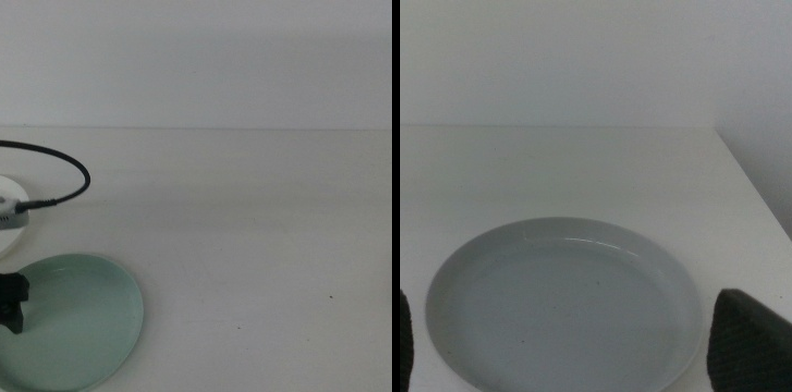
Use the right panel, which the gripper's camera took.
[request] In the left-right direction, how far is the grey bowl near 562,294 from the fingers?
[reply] Right by 0.5 inches.
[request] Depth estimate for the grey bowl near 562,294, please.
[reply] 14.3 inches.
